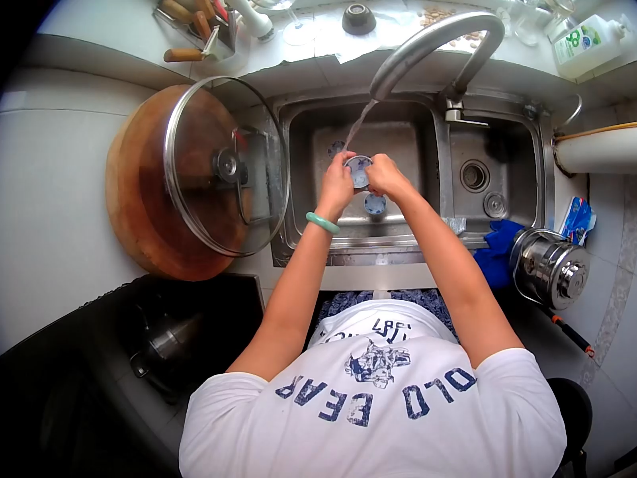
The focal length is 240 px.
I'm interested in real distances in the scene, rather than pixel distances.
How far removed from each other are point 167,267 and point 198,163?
0.188 metres

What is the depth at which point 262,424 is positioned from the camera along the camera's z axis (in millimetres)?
174

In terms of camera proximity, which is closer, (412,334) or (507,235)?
(412,334)

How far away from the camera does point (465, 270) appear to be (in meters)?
0.305

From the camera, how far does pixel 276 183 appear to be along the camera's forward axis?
59.6cm

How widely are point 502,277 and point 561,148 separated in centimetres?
42.5

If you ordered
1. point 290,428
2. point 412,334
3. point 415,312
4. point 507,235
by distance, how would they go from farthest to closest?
point 507,235, point 415,312, point 412,334, point 290,428

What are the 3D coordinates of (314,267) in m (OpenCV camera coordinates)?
(-0.007, 0.048, 0.407)

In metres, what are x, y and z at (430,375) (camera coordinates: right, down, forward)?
(0.118, 0.150, 0.215)

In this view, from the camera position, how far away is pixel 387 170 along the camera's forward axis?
0.396 metres

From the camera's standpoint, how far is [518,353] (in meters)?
0.187

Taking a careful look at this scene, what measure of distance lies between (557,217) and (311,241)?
0.687 metres

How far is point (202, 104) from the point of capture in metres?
0.386

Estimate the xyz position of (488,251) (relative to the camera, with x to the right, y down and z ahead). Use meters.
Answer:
(0.420, 0.033, 0.499)

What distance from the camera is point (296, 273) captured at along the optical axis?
0.400 meters

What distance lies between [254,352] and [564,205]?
85.2 cm

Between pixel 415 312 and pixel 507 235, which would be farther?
pixel 507 235

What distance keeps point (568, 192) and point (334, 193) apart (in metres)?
0.704

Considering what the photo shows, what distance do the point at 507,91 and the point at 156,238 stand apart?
83.8cm

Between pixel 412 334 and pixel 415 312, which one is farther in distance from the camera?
pixel 415 312

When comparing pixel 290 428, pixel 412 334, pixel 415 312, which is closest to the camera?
pixel 290 428

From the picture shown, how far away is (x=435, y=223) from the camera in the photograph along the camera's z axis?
0.345 meters

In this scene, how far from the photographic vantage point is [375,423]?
17.2 cm
